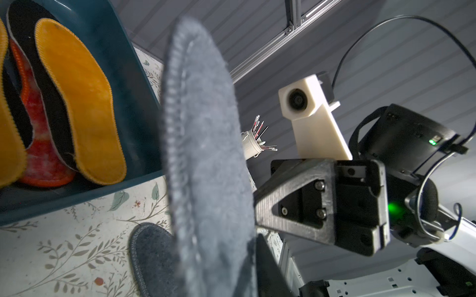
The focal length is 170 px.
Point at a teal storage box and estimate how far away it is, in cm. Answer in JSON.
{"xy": [90, 17], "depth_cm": 29.6}
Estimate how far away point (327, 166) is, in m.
0.128
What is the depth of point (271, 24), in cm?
62.9
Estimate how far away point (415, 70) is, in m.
0.559
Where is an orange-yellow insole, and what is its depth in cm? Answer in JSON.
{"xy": [73, 69], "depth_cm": 22.4}
